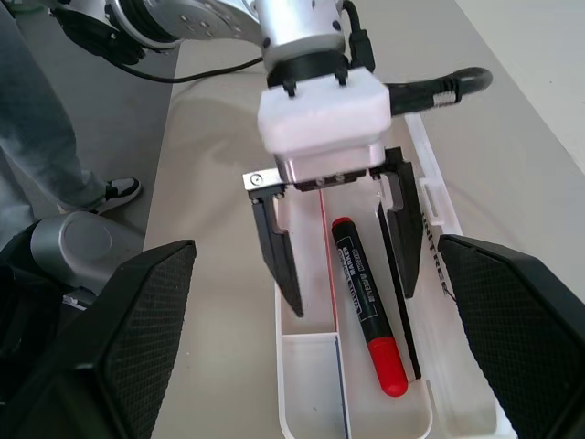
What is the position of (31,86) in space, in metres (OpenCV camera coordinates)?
(-0.560, -0.292, 0.788)

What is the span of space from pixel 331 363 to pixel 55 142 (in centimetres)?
93.0

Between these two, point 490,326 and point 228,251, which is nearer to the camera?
point 490,326

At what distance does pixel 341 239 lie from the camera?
27.4cm

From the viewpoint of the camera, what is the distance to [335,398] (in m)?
0.22

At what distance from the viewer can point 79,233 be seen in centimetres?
41.9

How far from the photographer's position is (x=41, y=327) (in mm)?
370

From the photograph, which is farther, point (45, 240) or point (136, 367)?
point (45, 240)

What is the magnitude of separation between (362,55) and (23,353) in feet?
1.30

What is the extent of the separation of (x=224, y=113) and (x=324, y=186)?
22.6 centimetres

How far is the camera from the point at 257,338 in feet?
0.79

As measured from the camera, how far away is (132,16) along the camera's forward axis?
0.27m

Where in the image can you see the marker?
(364, 290)

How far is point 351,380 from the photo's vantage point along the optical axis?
228mm

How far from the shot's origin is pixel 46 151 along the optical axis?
0.89 metres

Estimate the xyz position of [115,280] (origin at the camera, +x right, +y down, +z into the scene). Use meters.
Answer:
(-0.034, 0.012, 0.071)

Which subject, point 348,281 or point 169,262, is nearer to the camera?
point 169,262

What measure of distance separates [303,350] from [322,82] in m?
0.17
